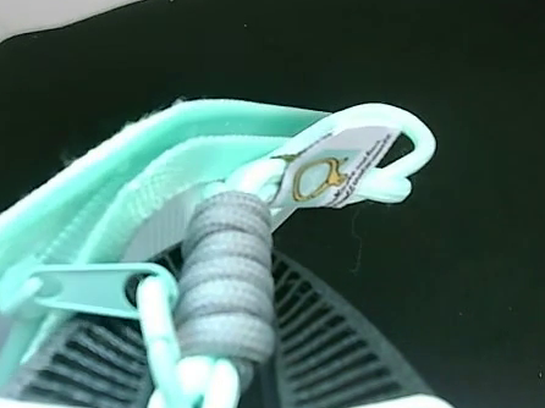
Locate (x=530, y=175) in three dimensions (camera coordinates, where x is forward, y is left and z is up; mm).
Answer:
(273, -126, 14)

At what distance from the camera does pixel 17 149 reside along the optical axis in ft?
1.329

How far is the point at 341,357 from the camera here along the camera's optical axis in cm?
9.7

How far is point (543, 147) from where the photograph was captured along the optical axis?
274mm

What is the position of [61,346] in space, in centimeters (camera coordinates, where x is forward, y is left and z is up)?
(9.4, 3.5, -2.4)

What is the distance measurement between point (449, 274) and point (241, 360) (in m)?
0.199

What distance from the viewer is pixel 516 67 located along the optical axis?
28.7 centimetres

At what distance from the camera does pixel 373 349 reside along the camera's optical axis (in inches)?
3.86

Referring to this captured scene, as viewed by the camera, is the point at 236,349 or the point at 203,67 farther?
the point at 203,67

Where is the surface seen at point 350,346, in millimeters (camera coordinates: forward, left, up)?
(99, -14, -25)

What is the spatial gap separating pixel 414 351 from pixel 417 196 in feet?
0.254

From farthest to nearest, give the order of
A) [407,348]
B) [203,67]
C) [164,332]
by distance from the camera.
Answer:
[203,67] → [407,348] → [164,332]

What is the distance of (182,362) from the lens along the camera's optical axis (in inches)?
3.81

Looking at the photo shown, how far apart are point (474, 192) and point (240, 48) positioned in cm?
17.1

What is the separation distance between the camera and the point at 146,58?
1.246 ft

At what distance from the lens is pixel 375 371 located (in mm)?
94

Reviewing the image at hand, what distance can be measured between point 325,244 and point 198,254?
0.197m

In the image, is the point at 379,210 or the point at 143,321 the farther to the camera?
the point at 379,210

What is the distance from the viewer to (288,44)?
13.41 inches

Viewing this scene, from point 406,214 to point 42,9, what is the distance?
1.062 ft

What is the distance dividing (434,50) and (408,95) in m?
0.029

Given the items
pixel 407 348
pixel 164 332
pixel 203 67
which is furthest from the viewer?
pixel 203 67

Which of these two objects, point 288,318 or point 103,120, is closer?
point 288,318
